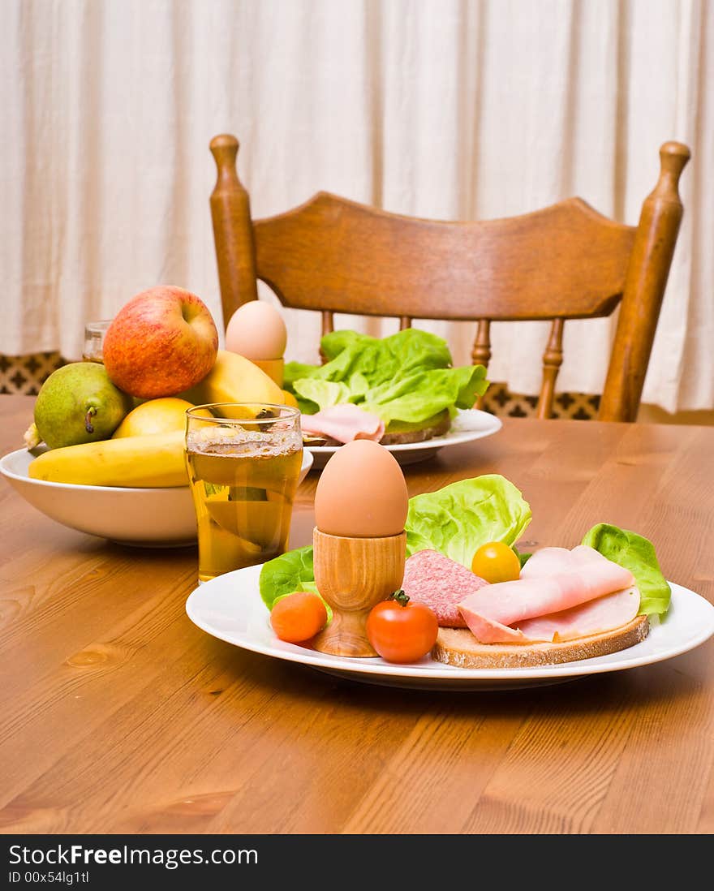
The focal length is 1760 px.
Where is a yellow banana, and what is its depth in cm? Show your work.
Pixel: (116, 462)
Edges: (28, 470), (183, 459)
Span in pixels = √((183 - 28)² + (470 - 459)²) = 155 px
Actual span ≈ 9.0 cm
Depth = focal length · actual span / span in pixels = 1760 · 9.0 / 155 = 102.2 cm
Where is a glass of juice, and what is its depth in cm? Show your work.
Pixel: (243, 481)
Edges: (235, 569), (247, 402)
Span in pixels = √((247 - 235)² + (569 - 402)²) = 167 px
Actual span ≈ 9.2 cm
Depth = focal length · actual span / span in pixels = 1760 · 9.2 / 167 = 97.0 cm
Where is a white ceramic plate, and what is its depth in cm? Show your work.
Pixel: (427, 449)
Edges: (313, 465), (502, 424)
Span in pixels = √((502 - 313)² + (465 - 424)²) = 193 px
Actual span ≈ 14.6 cm
Depth = focal length · actual span / span in pixels = 1760 · 14.6 / 193 = 133.1 cm
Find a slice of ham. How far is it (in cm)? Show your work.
Pixel: (552, 599)
Edges: (463, 618), (633, 581)
Span in pixels = √((633 - 463)² + (618 - 581)²) = 174 px
Actual span ≈ 8.4 cm
Depth = focal length · actual span / span in pixels = 1760 · 8.4 / 174 = 85.0 cm
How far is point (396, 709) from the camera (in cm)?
83.2
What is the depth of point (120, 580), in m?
1.007
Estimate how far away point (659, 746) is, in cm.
79.9
